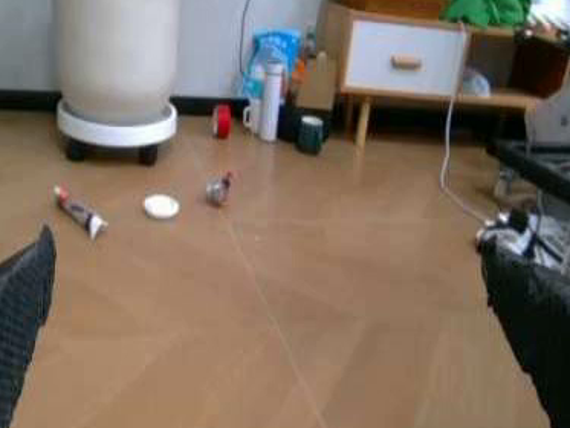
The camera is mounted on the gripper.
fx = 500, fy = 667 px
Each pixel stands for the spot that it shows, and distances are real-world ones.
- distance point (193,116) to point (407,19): 2.9 ft
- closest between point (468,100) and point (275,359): point (275,359)
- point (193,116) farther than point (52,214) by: 2.9 ft
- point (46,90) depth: 6.2 ft
